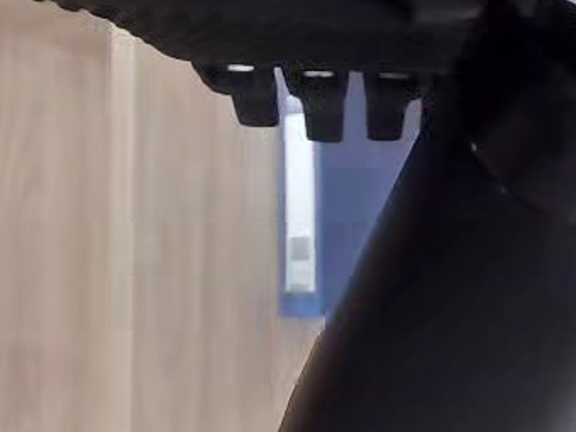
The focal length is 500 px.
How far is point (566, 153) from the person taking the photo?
1.66 inches

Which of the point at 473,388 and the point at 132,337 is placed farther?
the point at 132,337

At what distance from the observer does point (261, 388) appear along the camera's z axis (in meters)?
0.37

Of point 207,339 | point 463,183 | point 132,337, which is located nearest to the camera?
point 463,183

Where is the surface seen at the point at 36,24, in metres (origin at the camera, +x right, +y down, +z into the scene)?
(-0.272, -0.213, 0.646)

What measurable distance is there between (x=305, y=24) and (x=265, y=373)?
333mm

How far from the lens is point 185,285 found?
318 mm

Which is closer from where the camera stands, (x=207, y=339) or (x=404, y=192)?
(x=404, y=192)

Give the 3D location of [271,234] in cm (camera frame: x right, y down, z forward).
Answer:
(-1.1, 1.4, 38.0)

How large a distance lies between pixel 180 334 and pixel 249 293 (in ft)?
0.20

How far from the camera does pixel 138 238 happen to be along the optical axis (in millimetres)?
293

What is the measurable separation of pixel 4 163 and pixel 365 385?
25.96 inches

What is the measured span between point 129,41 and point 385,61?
0.24m

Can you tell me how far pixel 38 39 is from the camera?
2.149ft

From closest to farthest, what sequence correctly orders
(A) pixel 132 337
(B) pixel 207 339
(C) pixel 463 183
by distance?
(C) pixel 463 183
(A) pixel 132 337
(B) pixel 207 339

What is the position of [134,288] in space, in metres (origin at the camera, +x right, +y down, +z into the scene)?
(-0.077, 0.038, 0.289)

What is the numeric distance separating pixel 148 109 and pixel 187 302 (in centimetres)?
11.1

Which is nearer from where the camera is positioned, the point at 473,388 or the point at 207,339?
the point at 473,388

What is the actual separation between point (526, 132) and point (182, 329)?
11.48 inches

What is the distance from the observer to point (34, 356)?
2.121 ft

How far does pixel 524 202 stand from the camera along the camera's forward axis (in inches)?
1.79

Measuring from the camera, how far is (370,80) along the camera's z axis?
0.381 ft

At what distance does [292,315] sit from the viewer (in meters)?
0.38
